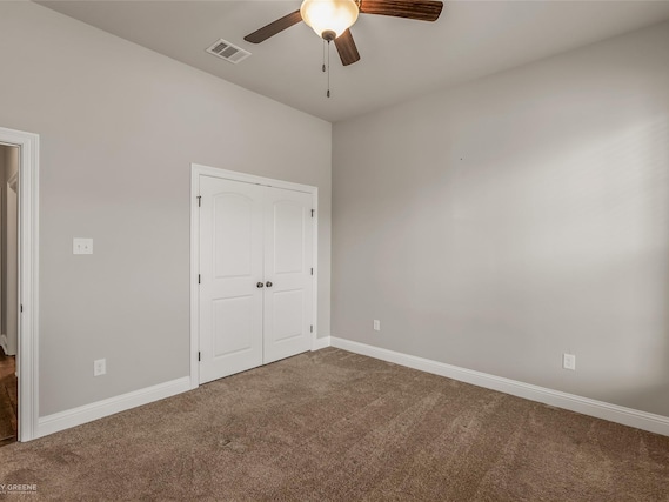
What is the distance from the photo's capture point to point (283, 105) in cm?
413

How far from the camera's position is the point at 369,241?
4.35m

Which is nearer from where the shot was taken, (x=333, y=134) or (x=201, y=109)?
(x=201, y=109)

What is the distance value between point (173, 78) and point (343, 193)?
228 centimetres

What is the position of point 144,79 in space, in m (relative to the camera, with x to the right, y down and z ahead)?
(-1.60, -1.44, 2.96)

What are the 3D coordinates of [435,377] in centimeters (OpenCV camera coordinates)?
(103, 130, 366)

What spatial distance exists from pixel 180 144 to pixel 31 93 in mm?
1055

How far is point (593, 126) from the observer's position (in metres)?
2.90

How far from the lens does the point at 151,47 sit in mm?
2960

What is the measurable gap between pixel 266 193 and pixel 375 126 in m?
1.55

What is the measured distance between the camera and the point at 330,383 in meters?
3.46

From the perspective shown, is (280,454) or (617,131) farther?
(617,131)

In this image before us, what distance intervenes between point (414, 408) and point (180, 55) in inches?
142

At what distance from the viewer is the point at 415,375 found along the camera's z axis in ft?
12.2

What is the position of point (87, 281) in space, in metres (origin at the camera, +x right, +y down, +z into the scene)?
(-1.87, 0.23, 2.66)

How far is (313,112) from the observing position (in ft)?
14.3

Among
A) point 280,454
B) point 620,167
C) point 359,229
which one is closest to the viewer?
point 280,454

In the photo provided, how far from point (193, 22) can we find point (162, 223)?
1600 mm

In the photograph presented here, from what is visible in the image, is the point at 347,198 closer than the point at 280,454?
No

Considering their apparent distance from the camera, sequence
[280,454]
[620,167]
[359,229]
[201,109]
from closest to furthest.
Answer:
[280,454] → [620,167] → [201,109] → [359,229]

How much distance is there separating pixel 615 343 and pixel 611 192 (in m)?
1.18

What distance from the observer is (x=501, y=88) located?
11.0 ft

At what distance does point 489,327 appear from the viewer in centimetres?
344
